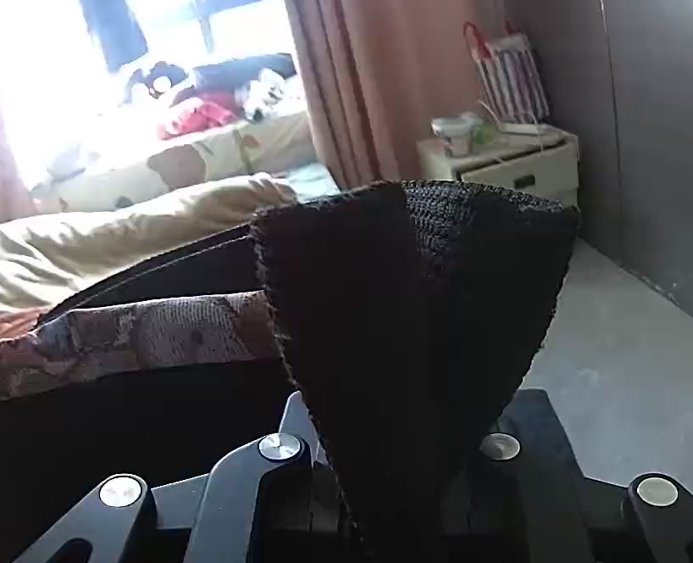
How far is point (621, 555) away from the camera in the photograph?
66 millimetres

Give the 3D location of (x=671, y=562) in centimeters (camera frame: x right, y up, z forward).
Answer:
(4.3, -4.1, 5.6)

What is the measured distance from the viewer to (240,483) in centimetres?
7.8

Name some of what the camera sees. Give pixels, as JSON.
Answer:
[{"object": "patterned inner band", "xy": [124, 338]}]

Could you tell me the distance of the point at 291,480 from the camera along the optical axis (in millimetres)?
84

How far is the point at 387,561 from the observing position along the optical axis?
0.266 feet

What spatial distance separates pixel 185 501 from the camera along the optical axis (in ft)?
0.257

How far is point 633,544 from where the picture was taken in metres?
0.064

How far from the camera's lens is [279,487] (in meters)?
0.082

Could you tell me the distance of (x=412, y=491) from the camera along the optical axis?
7.8 centimetres
